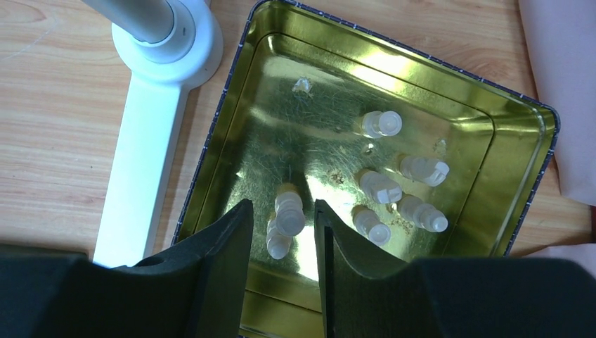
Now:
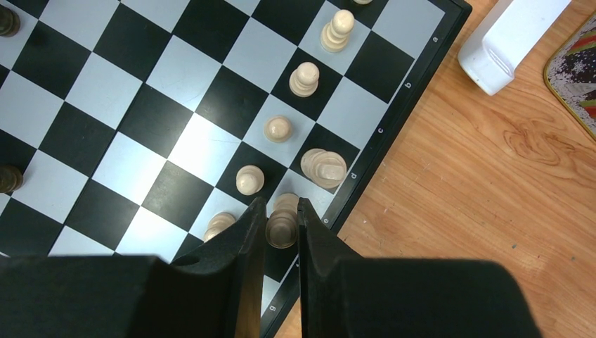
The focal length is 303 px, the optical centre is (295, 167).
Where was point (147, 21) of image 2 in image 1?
out of view
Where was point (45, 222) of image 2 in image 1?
out of view
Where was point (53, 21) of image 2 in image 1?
out of view
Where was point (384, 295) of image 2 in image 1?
on the gripper
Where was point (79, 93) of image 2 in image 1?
out of view
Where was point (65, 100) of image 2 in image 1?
out of view
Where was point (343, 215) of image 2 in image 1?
out of view
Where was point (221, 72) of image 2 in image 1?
out of view
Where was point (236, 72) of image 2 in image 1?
out of view
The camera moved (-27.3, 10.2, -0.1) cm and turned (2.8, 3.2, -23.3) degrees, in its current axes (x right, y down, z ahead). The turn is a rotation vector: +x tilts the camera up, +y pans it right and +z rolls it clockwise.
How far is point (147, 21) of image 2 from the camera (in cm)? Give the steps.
Same point in image 1: out of view, so can't triangulate
Depth: about 16.8 cm
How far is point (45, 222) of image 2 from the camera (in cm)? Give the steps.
Same point in image 1: out of view, so can't triangulate
Depth: about 17.3 cm
